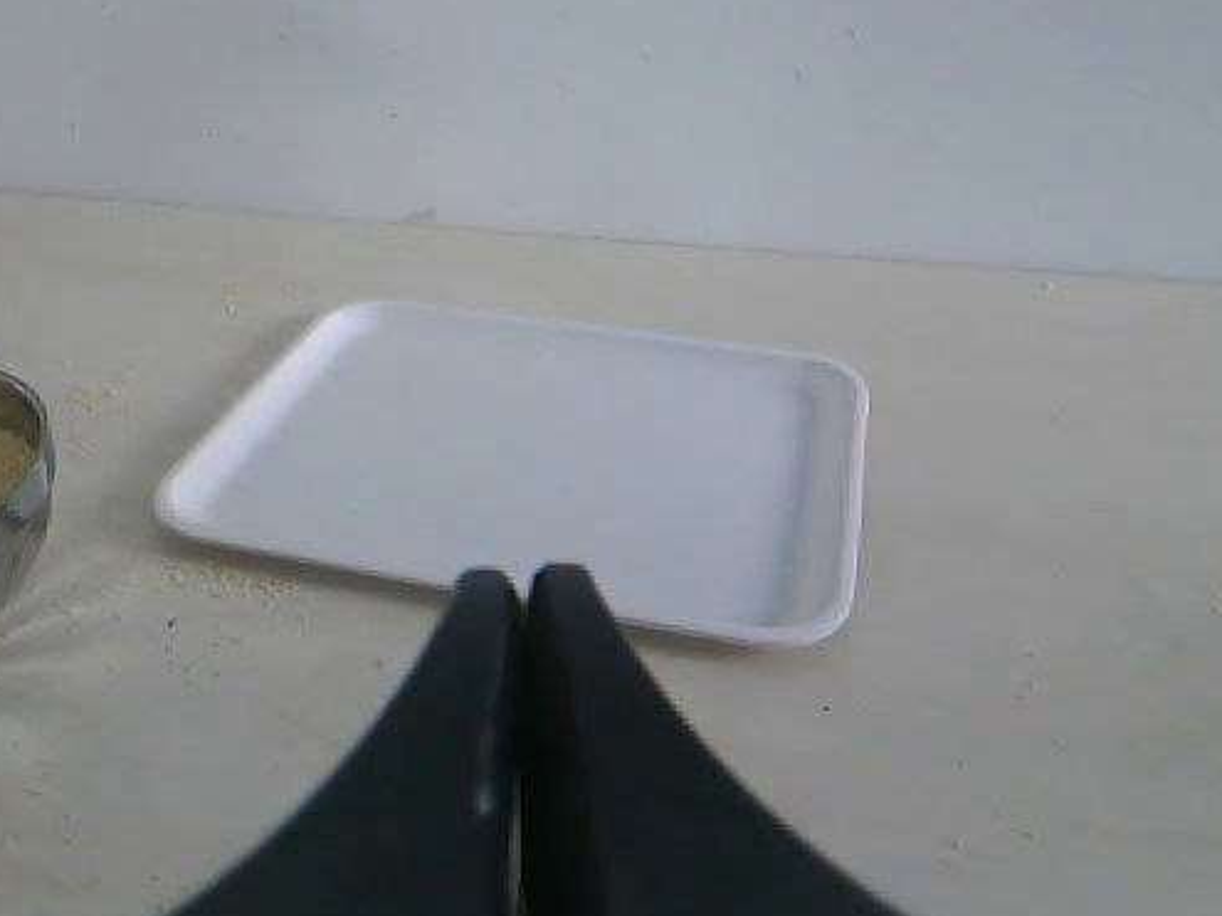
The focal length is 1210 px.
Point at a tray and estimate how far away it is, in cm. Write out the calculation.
Pixel: (418, 443)
Opposite edges: (220, 419), (860, 511)
Size in the image = sqrt((860 - 220)^2 + (511 - 419)^2) = 647 px
Actual size ≈ 26.6 cm
Depth = focal length * actual size / size in the image = 1210 * 26.6 / 647 = 49.7 cm
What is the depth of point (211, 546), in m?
0.463
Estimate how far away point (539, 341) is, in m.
0.598
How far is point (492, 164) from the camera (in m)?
0.703
